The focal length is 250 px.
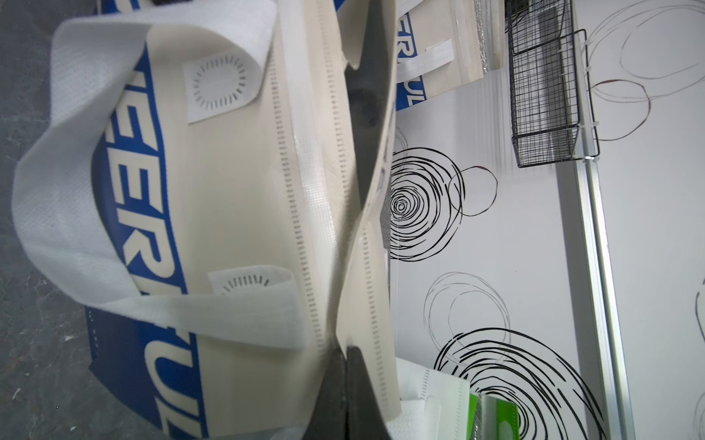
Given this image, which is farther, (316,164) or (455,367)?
(455,367)

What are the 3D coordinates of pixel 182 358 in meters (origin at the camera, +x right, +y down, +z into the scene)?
(-0.069, 0.055, 0.105)

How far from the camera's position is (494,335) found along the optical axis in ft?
1.834

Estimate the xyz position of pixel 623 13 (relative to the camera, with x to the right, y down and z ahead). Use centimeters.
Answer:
(57.2, -39.4, 50.7)

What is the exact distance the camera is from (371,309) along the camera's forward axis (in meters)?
0.091

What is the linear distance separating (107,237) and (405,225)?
67.1 cm

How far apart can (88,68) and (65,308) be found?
0.218 metres

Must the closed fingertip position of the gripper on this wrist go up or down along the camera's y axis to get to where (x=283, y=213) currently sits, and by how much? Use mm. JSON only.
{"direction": "up", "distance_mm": 52}

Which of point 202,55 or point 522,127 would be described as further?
point 522,127

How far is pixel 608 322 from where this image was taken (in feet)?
1.403

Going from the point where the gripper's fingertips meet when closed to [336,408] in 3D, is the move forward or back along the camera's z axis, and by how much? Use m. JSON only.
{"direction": "back", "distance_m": 0.030}

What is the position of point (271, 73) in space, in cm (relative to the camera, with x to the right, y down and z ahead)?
(-2.6, -4.8, 8.6)

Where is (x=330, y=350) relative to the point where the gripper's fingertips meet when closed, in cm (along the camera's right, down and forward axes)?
(-0.6, -0.6, -0.5)

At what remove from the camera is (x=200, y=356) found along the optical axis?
0.103 metres

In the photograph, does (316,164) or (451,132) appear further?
(451,132)

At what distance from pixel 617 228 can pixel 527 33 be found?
437 mm

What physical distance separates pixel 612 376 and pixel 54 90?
711 mm

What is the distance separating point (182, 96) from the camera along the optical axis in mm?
95

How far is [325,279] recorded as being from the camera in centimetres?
8.9

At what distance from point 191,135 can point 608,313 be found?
64.2cm

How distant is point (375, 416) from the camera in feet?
0.205

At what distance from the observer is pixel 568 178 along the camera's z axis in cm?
51.5

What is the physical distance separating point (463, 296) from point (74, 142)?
26.78 inches

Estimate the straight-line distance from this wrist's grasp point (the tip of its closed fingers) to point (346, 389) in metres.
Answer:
0.024

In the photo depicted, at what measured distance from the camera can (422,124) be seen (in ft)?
2.414
